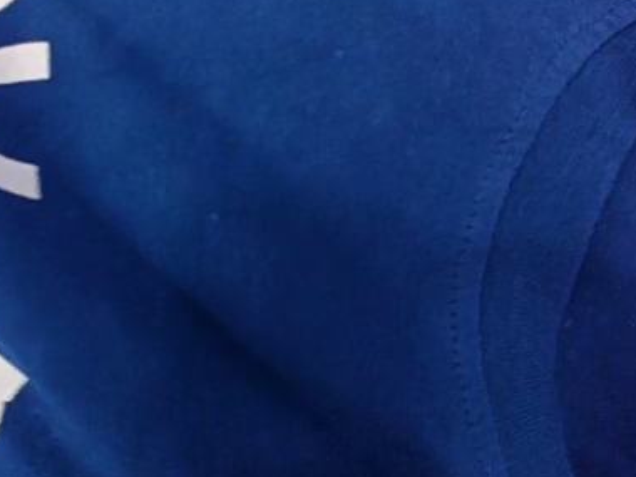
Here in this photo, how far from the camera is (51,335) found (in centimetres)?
8.3

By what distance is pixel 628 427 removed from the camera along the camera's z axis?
0.304 ft

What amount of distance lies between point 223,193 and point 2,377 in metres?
0.048

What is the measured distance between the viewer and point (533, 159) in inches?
3.56

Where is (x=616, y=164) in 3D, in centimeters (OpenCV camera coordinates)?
(5.3, -1.3, 9.2)

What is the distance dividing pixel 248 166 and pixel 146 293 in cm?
2.5

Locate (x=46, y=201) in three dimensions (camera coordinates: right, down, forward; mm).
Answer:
(-43, -6, 83)

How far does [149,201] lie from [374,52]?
0.042 m

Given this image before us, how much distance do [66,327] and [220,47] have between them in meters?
0.050

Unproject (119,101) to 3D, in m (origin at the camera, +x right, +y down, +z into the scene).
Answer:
(-0.031, -0.022, 0.083)

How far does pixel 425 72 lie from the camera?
89 mm

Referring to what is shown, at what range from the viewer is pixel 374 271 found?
0.288 feet

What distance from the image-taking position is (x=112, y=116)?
3.28 inches

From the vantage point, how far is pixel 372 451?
89mm

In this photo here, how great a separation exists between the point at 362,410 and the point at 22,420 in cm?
5.6

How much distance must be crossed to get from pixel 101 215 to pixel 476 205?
0.194ft

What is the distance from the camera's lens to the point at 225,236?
8.6 centimetres

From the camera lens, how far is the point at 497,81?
9.0cm
